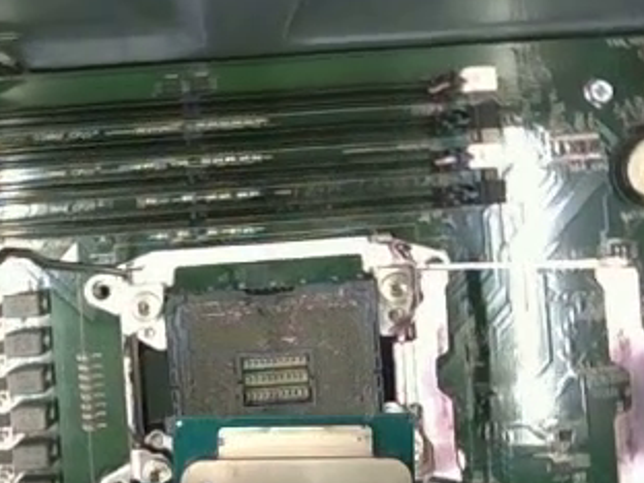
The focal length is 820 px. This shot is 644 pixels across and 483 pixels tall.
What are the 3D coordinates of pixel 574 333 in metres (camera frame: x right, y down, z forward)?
(0.072, 0.026, 0.243)

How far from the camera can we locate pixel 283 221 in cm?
23.2

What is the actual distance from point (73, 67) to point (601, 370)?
176 mm

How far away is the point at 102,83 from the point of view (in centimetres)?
22.7

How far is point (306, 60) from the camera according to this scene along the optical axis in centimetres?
23.2

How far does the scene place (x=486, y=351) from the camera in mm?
240

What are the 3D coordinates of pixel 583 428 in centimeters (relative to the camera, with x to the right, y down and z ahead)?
(7.4, 5.3, 24.4)

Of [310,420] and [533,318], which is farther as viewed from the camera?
[533,318]

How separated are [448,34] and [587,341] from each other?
97mm

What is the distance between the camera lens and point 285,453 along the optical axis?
14.8 cm

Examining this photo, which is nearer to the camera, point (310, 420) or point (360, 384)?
point (310, 420)

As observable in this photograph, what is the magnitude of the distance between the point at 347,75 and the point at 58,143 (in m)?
0.084

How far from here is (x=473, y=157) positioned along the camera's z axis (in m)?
0.222

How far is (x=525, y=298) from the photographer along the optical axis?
0.241 metres

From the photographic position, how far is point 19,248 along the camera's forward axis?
224mm

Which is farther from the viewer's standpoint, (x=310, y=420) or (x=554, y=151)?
(x=554, y=151)

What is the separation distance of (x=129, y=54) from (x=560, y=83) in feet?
0.409

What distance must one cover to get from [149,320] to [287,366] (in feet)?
0.134

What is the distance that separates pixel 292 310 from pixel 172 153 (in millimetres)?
56

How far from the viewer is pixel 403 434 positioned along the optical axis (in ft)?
0.501

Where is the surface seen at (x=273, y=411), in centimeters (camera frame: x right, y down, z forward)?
(-1.4, 4.8, 23.0)
